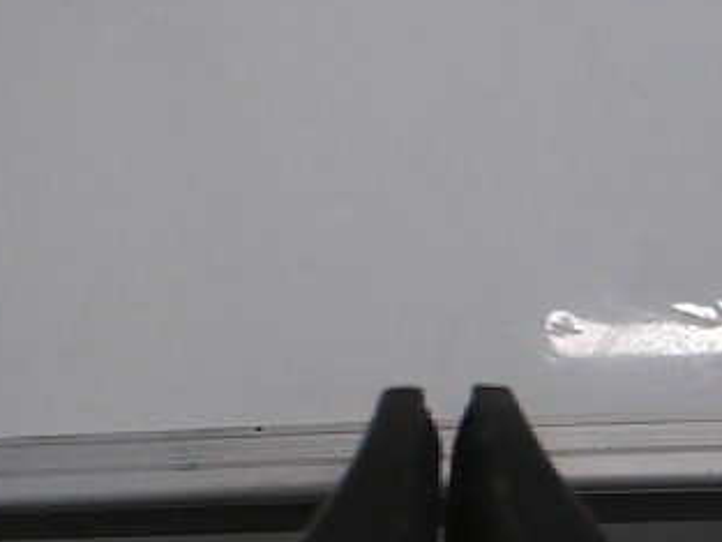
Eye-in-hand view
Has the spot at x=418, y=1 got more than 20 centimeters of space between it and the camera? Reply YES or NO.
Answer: YES.
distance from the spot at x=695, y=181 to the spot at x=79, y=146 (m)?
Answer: Approx. 0.185 meters.
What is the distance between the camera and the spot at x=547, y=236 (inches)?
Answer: Approx. 13.2 inches.
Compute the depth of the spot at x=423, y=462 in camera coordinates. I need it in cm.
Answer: Approx. 9.7 centimeters.
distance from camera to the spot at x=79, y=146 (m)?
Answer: Approx. 0.349 meters.
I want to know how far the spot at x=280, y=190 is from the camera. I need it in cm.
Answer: Approx. 34.3 centimeters.
